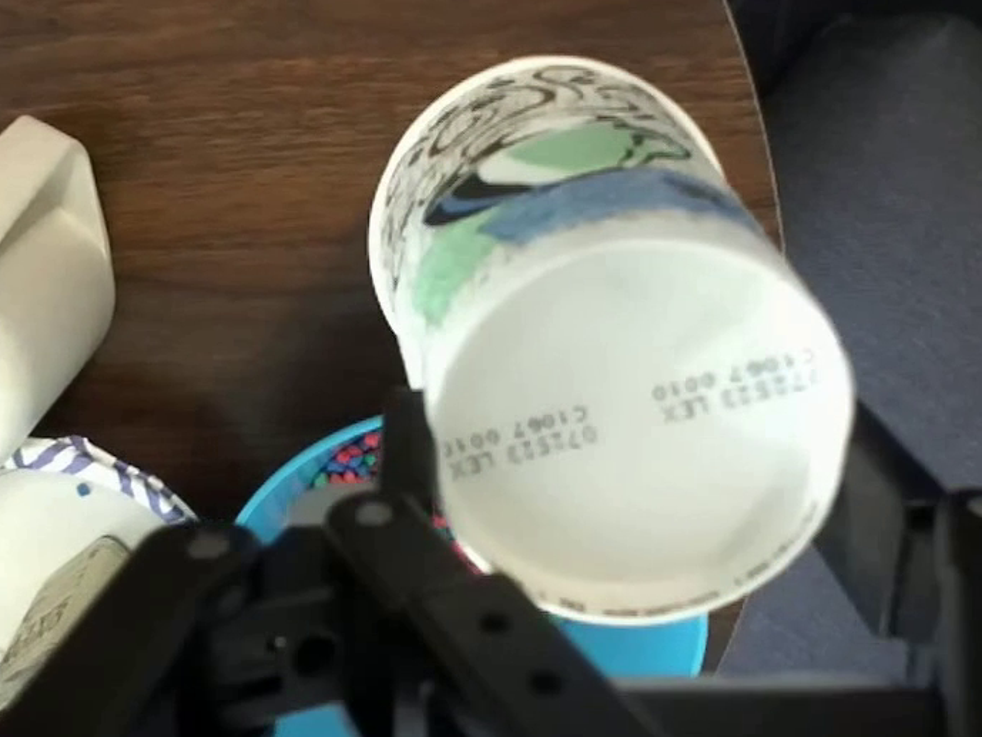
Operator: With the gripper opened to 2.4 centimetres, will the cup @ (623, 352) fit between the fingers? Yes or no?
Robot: No
